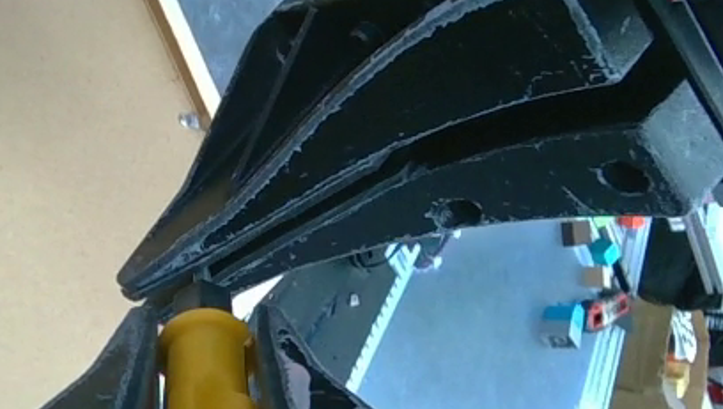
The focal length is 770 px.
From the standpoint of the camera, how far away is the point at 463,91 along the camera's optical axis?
5.38 inches

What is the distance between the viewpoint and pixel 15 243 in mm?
347

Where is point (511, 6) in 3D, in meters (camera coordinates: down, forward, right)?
(-0.030, 0.122, 0.022)

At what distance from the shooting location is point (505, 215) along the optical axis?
0.506 ft

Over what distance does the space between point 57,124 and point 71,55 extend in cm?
4.0

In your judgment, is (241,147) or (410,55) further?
(241,147)

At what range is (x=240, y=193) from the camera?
16.2 cm

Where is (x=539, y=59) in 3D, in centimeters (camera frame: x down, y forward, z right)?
(-2.2, 12.6, 2.7)

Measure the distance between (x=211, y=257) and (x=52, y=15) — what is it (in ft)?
0.883

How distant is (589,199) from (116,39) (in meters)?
0.334

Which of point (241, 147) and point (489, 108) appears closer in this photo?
point (489, 108)

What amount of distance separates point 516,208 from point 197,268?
69 mm

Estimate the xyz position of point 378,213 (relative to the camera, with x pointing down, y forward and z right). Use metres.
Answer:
(0.002, 0.160, 0.003)

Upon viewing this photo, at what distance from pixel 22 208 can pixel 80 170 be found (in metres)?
0.042

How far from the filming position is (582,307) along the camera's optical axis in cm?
94.8

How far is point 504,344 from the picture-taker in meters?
0.810

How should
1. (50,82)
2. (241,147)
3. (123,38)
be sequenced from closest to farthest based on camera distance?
(241,147), (50,82), (123,38)

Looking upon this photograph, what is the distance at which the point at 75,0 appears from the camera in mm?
393

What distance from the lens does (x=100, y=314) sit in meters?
0.387

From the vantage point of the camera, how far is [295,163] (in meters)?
0.155

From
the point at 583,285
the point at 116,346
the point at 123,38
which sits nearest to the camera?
the point at 116,346

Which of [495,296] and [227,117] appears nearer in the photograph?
[227,117]

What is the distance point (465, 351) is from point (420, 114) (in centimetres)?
62.1
